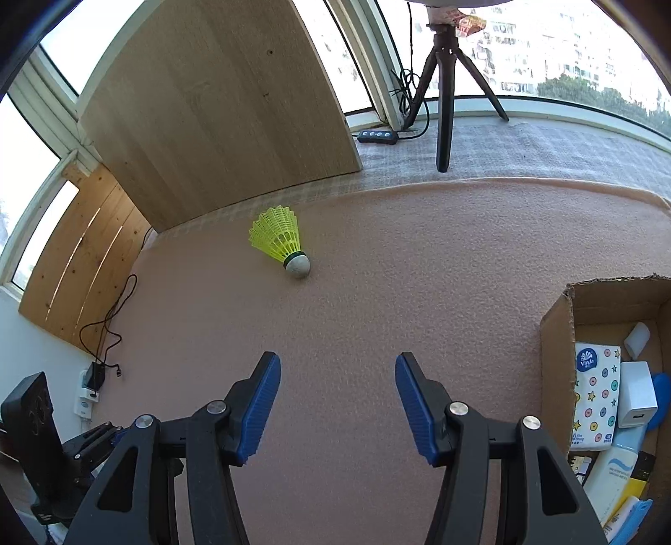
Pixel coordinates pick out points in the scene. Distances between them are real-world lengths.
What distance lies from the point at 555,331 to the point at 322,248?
0.798 feet

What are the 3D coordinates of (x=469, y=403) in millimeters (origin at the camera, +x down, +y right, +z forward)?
(85, 100, 163)

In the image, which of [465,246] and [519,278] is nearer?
[519,278]

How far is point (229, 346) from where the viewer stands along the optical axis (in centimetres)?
27.7

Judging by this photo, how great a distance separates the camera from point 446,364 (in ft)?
0.604

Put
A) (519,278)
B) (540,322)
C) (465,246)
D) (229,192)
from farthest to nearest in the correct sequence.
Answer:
(229,192) > (465,246) > (519,278) > (540,322)

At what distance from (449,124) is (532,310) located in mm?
229

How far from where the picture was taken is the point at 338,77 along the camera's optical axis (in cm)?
33.5

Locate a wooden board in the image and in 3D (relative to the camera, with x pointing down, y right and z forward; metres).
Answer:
(226, 109), at (-0.260, -0.159, 0.280)

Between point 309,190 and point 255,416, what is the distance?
0.340m

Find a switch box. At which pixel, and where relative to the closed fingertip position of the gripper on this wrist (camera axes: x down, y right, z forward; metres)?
(377, 136), offset (-0.276, 0.062, 0.220)

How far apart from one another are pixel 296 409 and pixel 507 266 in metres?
0.230

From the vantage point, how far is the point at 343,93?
364 millimetres

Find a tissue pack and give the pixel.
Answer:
[595, 394]

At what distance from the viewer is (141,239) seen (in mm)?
569

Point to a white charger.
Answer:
(637,398)

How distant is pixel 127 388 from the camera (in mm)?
330

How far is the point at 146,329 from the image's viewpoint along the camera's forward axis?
1.228 ft

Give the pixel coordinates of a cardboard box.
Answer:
(557,348)

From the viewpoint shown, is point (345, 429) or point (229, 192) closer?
point (345, 429)

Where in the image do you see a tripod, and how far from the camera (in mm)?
[444, 92], 217 mm

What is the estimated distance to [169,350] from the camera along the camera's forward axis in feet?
1.052

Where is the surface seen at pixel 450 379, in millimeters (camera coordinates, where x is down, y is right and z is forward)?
(68, 87, 178)
